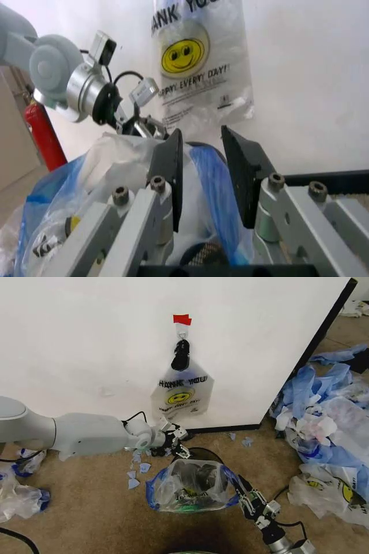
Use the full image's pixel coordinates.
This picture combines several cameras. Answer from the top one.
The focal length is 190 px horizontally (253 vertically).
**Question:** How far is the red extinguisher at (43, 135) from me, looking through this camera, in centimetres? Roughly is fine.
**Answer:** Depth: 91 cm.

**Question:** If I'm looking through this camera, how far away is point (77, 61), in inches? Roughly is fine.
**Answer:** 14 in, roughly.

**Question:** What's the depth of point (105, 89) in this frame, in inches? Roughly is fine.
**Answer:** 14 in from the camera.

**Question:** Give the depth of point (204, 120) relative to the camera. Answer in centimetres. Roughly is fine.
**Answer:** I'd estimate 55 cm.

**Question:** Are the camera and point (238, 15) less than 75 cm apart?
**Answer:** yes

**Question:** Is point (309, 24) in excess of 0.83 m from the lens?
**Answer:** no

